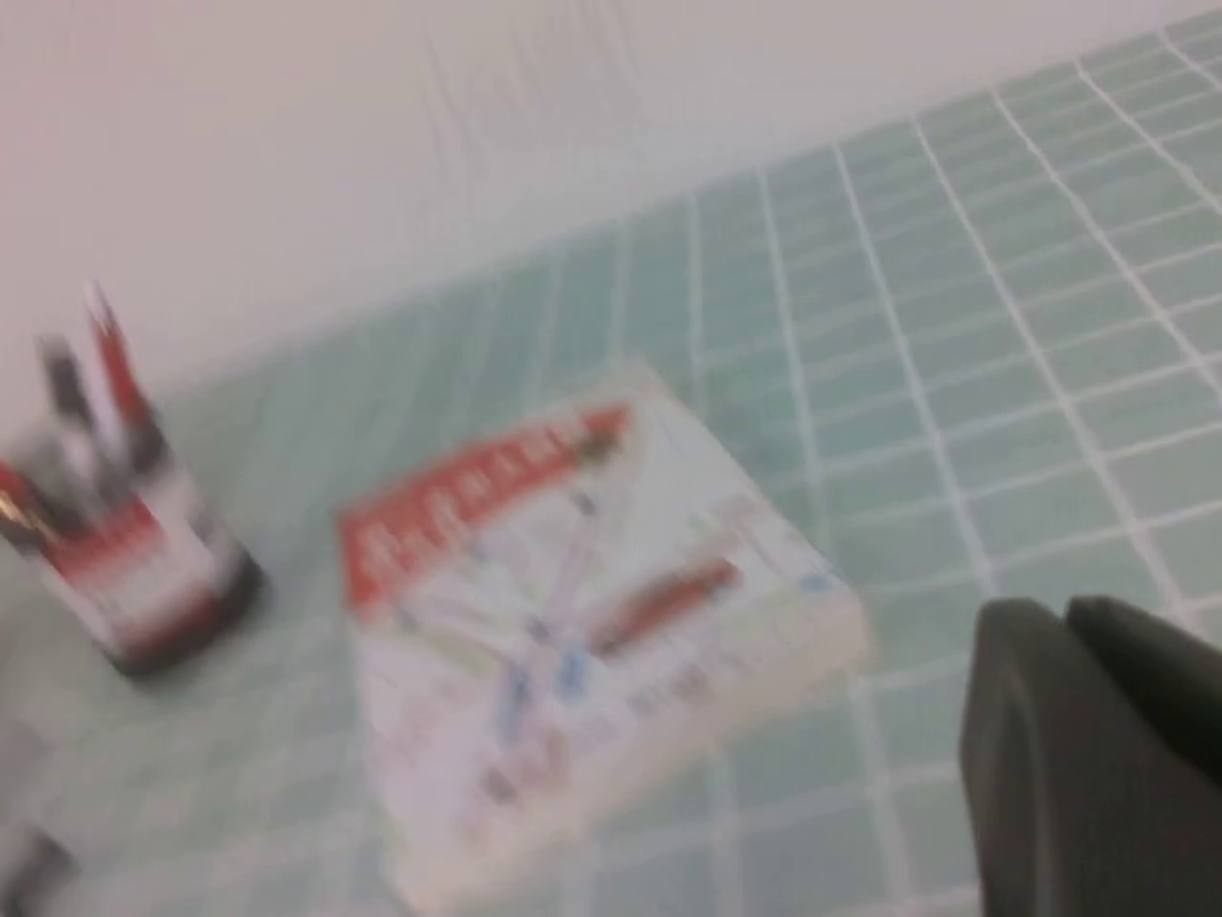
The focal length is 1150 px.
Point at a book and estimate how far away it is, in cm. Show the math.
Pixel: (590, 612)
Edge pixels: (366, 737), (759, 489)
Size in the image = √((759 − 366)² + (737 − 489)²) = 465 px
True size ≈ 17.2 cm
Depth = focal length × true size ÷ size in the image = 1150 × 17.2 ÷ 465 = 42.5 cm
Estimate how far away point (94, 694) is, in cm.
56.9
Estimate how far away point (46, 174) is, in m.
0.798
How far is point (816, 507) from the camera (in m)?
0.440
